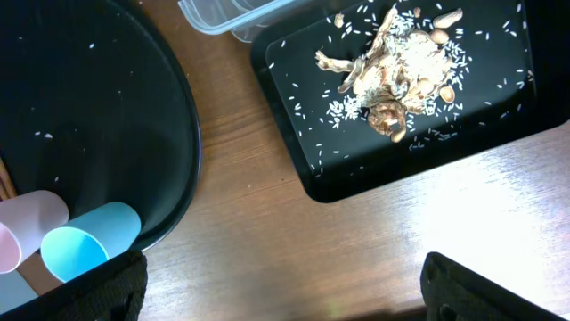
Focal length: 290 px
[request] Determine if the end effector, advanced 8.9 cm along its pointing direction, would still be short of the blue cup at (98, 235). Answer yes or no.
[reply] yes
[request] You're trying to reach the blue cup at (98, 235). Move left or right?
[reply] left
[request] Is the round black tray at (100, 126) rightward of where the gripper currently is? Answer yes or no.
[reply] no
[request] what's the forward distance to the round black tray at (100, 126) from the fingertips along the approach axis
No need to be exact.
[reply] 26 cm
